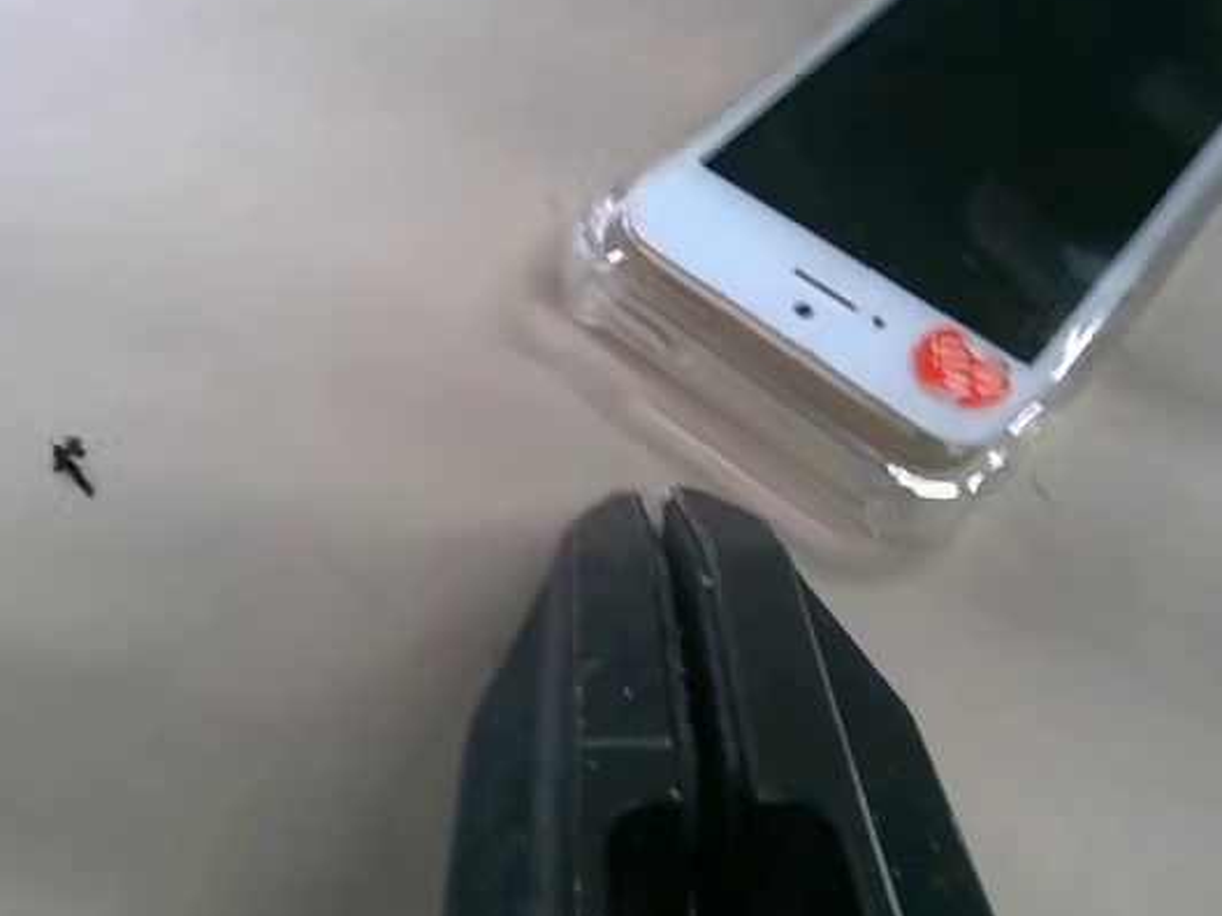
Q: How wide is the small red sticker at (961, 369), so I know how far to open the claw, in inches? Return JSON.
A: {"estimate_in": 0.4}
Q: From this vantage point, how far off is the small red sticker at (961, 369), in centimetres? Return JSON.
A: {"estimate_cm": 10.4}
